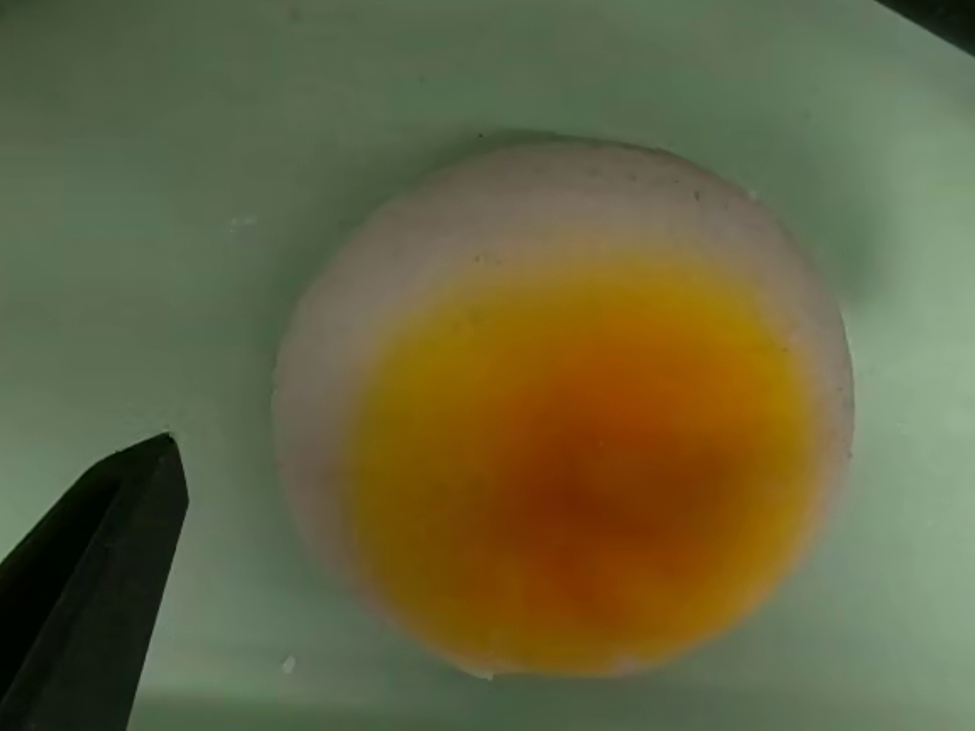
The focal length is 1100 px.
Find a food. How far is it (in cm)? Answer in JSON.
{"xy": [566, 391], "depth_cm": 12.4}
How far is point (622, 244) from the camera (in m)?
0.118
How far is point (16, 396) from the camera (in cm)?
14.8
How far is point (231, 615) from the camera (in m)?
0.165
